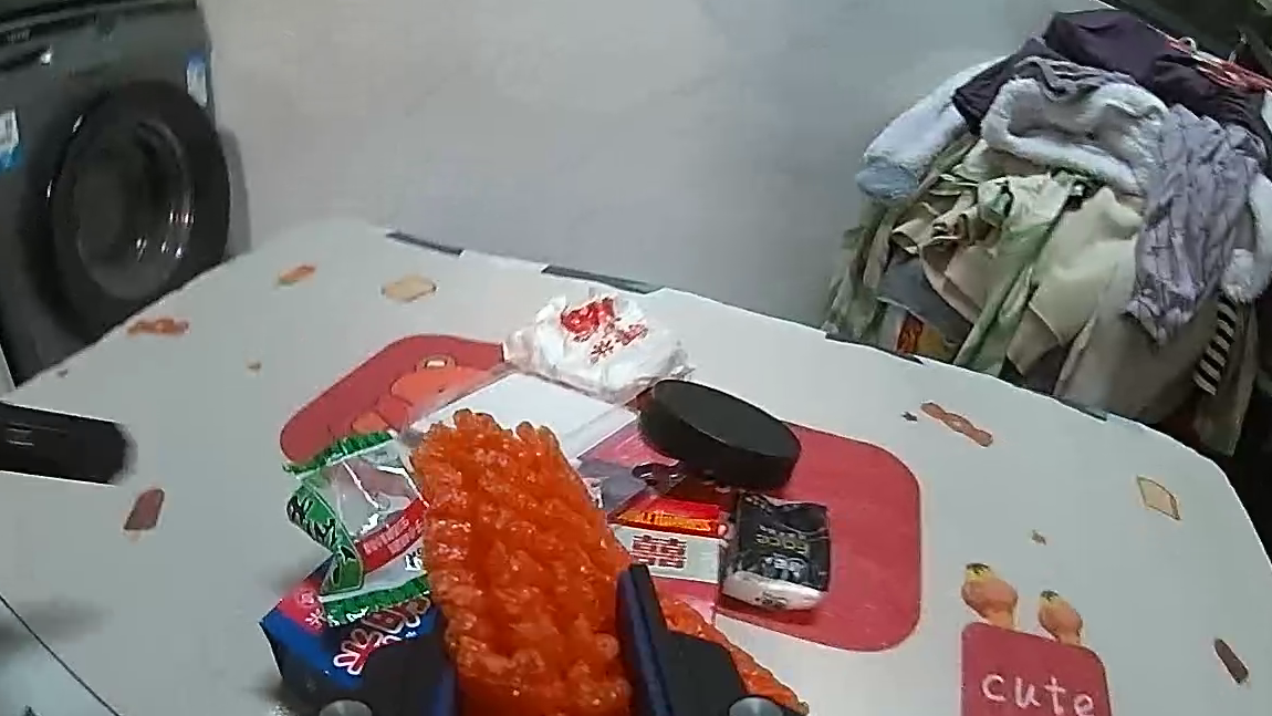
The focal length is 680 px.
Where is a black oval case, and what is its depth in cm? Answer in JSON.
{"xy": [717, 438], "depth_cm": 34.1}
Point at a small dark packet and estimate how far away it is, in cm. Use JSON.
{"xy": [779, 559], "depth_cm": 29.9}
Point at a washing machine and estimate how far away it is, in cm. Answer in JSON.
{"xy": [103, 201], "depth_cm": 101.5}
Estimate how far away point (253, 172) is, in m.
1.273
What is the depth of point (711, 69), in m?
1.031
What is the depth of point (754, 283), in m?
1.217
